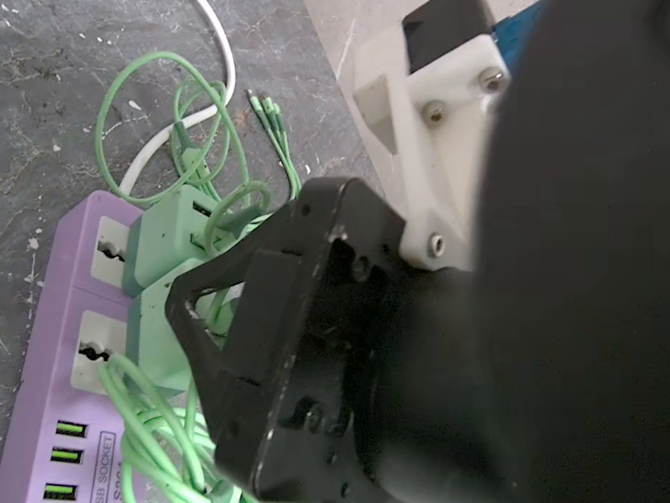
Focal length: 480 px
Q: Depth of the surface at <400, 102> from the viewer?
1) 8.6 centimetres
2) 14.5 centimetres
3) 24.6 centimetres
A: 2
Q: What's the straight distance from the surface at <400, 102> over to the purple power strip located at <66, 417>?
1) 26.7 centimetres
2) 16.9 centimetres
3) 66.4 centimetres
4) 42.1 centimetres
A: 2
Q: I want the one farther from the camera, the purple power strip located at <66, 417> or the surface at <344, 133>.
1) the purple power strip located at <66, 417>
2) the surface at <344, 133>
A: 2
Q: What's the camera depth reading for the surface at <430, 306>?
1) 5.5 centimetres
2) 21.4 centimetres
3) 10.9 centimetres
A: 3
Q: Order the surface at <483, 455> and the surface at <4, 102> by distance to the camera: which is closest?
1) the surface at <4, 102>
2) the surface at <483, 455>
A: 2
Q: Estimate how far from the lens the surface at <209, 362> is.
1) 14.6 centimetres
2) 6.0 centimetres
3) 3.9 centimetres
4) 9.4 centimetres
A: 1
